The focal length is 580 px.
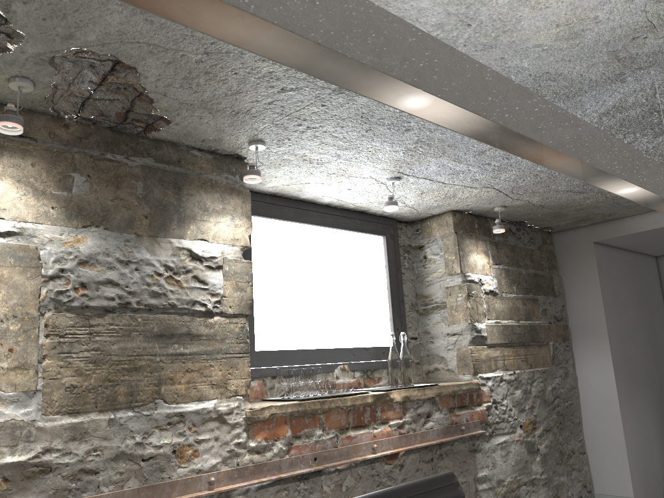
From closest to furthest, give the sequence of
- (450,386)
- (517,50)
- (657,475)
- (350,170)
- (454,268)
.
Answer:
(517,50) < (350,170) < (450,386) < (454,268) < (657,475)

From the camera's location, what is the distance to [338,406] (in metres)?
2.66

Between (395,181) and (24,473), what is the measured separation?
6.76 ft

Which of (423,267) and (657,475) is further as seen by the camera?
(657,475)

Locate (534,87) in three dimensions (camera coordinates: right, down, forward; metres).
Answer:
(0.73, -0.59, 2.08)

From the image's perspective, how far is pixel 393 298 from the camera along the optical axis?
12.0 feet

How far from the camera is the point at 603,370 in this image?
4243 millimetres

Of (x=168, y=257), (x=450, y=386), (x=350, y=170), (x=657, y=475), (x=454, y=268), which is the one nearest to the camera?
(x=168, y=257)

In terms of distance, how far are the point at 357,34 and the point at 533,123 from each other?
1.68 feet

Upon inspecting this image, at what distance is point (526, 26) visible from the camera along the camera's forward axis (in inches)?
66.5

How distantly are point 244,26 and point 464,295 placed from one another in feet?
10.2

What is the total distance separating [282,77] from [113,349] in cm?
111

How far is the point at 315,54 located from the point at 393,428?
95.7 inches

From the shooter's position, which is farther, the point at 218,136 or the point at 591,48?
the point at 218,136

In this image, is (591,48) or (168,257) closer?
(591,48)

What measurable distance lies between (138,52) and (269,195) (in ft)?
4.85

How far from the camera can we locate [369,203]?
11.3 feet

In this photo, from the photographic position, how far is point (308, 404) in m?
2.54

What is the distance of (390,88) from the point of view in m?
0.90

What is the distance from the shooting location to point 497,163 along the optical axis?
288cm

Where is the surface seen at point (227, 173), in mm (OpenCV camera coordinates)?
(-455, -331, 2516)

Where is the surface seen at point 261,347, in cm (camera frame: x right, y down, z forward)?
(-36, 50, 294)

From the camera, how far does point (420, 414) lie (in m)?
3.06
